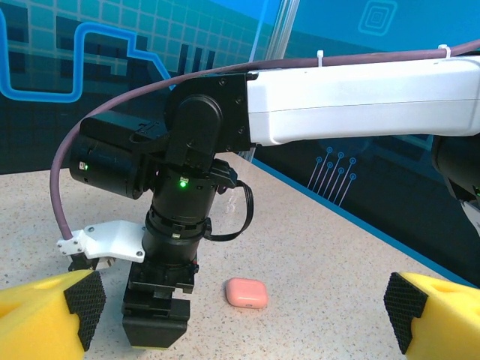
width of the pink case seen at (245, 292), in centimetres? Close to 3.9 cm.
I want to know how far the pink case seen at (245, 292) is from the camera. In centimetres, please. That's 40.6 cm.
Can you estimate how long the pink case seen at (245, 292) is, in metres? Looks like 0.059 m.
